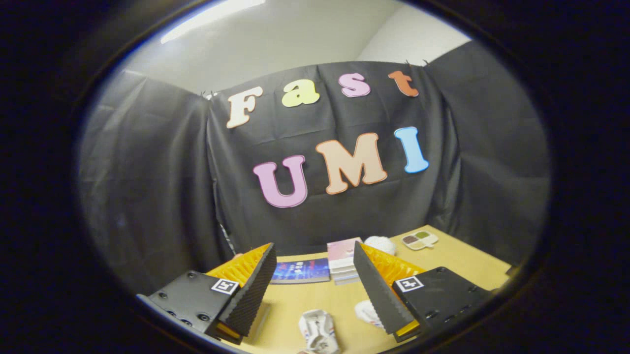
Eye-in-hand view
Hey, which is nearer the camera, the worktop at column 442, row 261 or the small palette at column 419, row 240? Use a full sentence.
In the comparison between the worktop at column 442, row 261 and the small palette at column 419, row 240, the closer to the camera is the worktop.
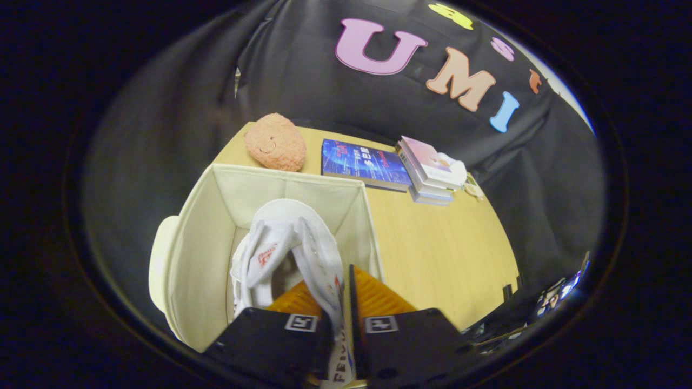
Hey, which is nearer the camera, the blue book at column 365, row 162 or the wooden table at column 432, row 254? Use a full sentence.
In the comparison between the blue book at column 365, row 162 and the wooden table at column 432, row 254, the closer to the camera is the wooden table.
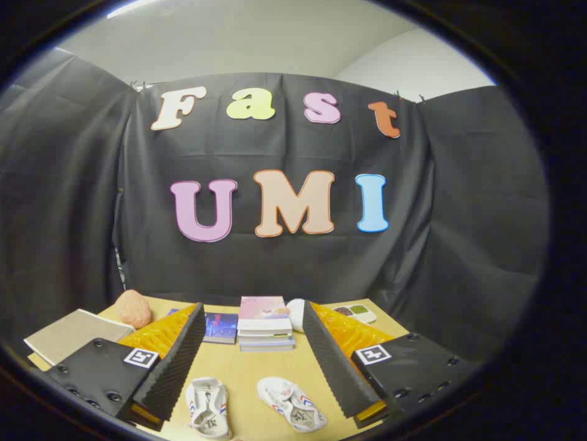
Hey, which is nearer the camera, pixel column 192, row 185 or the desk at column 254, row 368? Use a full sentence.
In the comparison between pixel column 192, row 185 and the desk at column 254, row 368, the closer to the camera is the desk at column 254, row 368.
